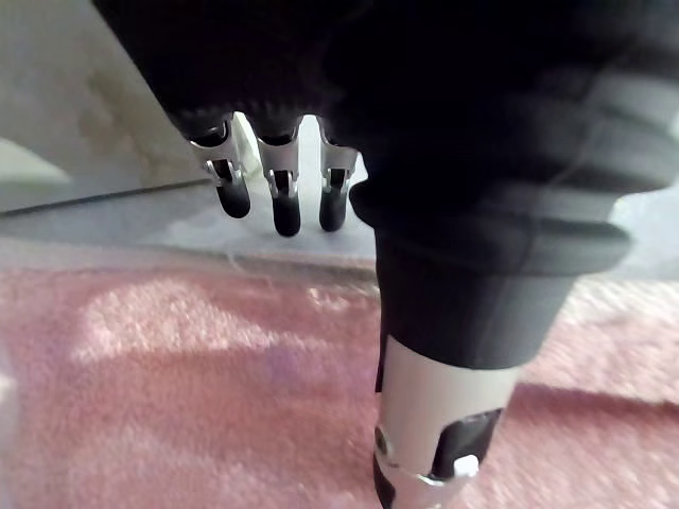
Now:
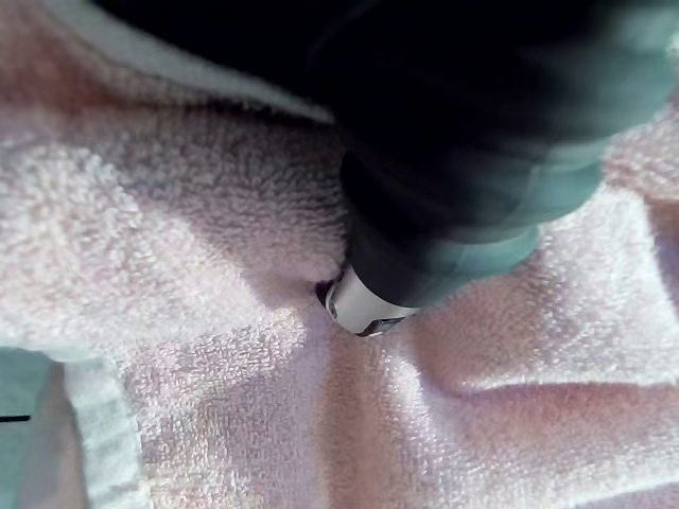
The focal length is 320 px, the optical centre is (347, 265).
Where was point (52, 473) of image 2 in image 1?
out of view
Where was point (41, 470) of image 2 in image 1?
out of view
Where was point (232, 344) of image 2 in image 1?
out of view
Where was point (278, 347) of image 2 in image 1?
out of view
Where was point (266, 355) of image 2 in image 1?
out of view
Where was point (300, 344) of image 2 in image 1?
out of view
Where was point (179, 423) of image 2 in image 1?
out of view
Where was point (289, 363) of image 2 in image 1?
out of view
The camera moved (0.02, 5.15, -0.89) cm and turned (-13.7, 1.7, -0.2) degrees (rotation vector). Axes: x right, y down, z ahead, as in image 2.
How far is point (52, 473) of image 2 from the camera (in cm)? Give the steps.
In image 1: out of view, so can't triangulate
Depth by eye: about 10.7 cm
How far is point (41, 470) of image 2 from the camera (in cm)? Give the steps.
In image 1: out of view, so can't triangulate
Depth by eye: about 10.9 cm
